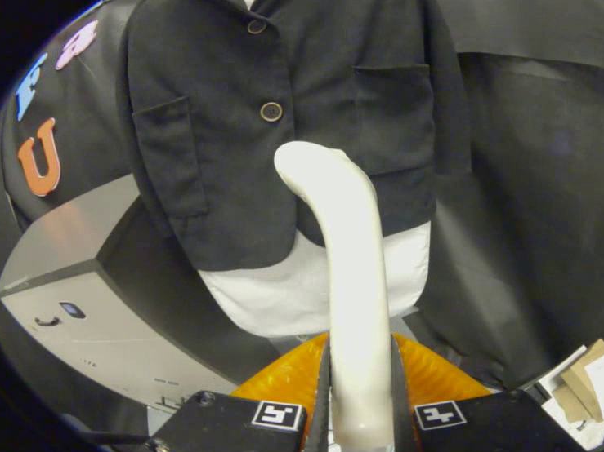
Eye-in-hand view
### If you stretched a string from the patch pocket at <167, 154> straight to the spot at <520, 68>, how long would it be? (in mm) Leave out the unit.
614

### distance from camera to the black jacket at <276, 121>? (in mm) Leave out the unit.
247

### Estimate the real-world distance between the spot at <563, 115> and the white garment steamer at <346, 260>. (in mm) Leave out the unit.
510

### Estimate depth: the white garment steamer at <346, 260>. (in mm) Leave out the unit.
127

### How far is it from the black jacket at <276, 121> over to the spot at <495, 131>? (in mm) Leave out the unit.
486

